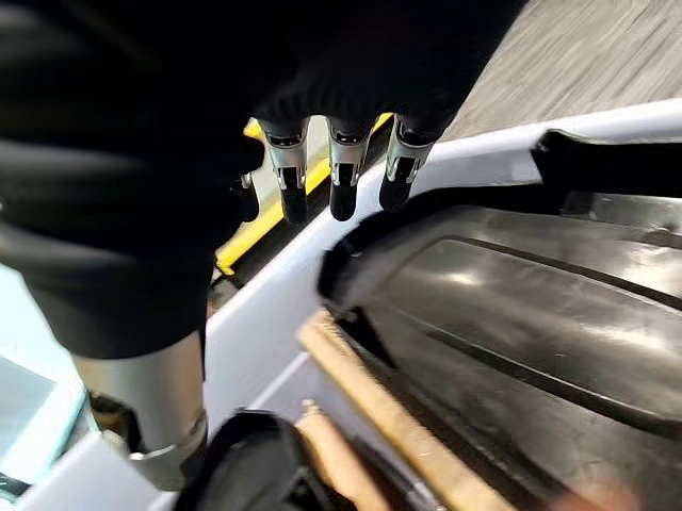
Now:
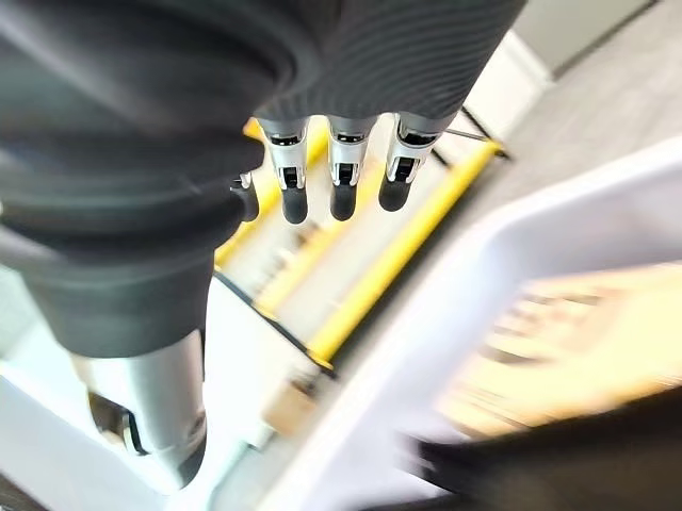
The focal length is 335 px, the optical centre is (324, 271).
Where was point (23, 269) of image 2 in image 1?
on the gripper
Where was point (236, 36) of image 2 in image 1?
on the gripper
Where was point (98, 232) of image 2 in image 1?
on the gripper
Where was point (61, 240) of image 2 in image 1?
on the gripper
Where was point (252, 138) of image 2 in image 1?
on the gripper
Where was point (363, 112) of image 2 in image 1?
on the gripper
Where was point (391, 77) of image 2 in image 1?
on the gripper
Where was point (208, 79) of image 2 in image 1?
on the gripper
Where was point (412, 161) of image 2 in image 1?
on the gripper
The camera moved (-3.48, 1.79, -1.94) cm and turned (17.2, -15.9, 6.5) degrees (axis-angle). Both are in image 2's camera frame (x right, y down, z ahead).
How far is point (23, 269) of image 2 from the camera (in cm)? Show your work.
Match in image 1: it moves with the camera, so can't triangulate
Depth by eye ≈ 5.0 cm
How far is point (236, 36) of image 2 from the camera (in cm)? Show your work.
Match in image 1: it moves with the camera, so can't triangulate
Depth by eye ≈ 5.0 cm
